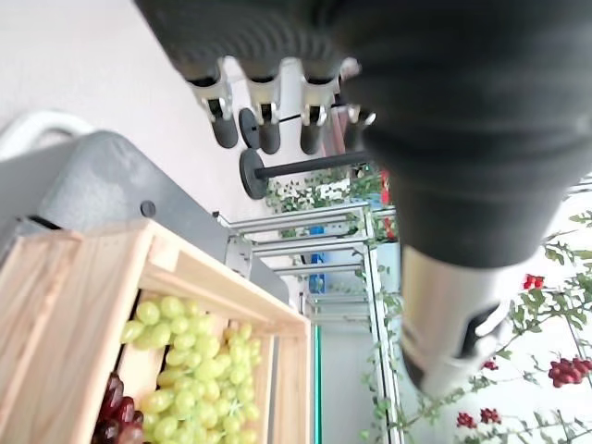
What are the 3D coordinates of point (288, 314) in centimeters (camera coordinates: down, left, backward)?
(12.9, 2.4, -47.8)

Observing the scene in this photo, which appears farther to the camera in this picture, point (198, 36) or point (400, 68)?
point (198, 36)

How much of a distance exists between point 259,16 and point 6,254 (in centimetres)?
32.8

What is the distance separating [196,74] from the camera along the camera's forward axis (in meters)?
0.11

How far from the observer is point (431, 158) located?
0.210 ft

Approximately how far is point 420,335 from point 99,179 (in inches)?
15.48

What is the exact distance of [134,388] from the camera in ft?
1.12

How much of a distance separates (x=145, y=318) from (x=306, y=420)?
0.35 m

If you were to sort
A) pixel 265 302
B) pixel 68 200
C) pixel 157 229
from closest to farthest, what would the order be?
pixel 157 229, pixel 68 200, pixel 265 302

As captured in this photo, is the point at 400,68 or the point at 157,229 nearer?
the point at 400,68

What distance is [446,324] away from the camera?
0.09m

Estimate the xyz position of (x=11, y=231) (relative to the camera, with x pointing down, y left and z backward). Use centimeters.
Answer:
(-0.5, 27.6, -27.3)

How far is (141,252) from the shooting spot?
21.4 cm

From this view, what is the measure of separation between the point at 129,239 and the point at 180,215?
266 mm

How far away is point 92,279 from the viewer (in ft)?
0.70

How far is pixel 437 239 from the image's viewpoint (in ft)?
0.25

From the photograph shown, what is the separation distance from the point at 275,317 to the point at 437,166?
469 millimetres

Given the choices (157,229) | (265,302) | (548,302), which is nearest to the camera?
(157,229)

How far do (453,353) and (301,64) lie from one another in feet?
0.39

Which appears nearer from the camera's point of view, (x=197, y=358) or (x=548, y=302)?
(x=197, y=358)

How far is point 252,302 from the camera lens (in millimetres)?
409

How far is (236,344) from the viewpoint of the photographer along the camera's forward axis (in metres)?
0.49

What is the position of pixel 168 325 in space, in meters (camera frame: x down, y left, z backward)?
(0.110, 0.168, -0.364)
